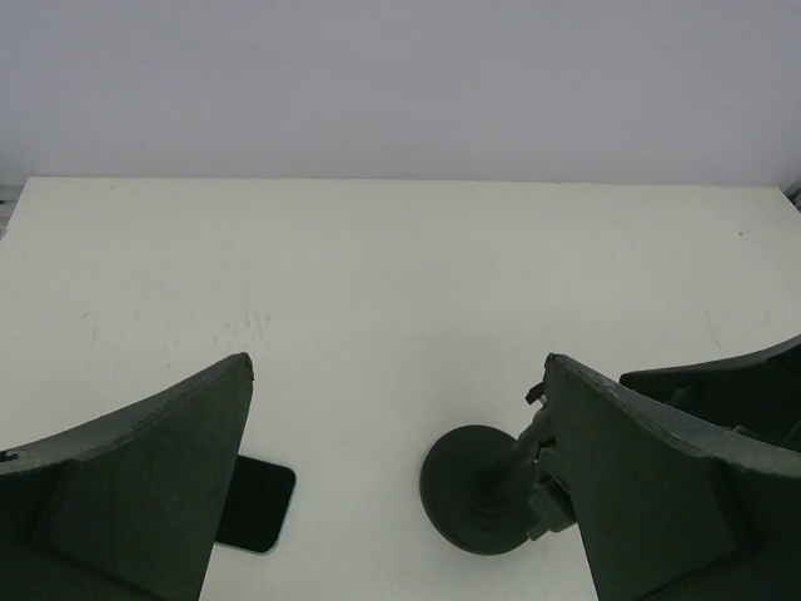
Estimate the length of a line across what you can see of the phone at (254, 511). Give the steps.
Actual span ≈ 6.7 cm
Opposite edges: (245, 548), (268, 464)
Span in the image = sqrt((268 - 245)^2 + (548 - 464)^2) = 87 px
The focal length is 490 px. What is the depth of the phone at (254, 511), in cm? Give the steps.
Depth = focal length * actual span / span in the image = 490 * 6.7 / 87 = 37.7 cm
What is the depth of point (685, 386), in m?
0.257
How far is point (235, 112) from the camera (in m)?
0.562
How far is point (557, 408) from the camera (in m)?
0.140
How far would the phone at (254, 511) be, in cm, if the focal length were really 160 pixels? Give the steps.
Depth = focal length * actual span / span in the image = 160 * 6.7 / 87 = 12.3 cm
